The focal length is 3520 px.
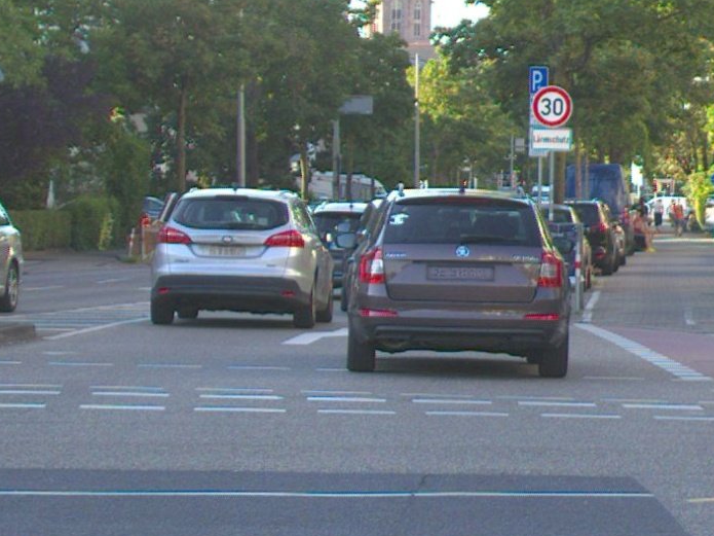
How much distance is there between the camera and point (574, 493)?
52.5 feet

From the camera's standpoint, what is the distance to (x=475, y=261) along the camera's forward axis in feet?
86.6

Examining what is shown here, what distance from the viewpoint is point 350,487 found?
637 inches

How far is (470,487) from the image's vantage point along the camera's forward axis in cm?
1618

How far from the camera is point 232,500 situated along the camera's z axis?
50.2 feet

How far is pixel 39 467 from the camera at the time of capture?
55.7 ft

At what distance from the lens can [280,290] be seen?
1458 inches

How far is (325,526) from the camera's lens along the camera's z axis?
14121 mm
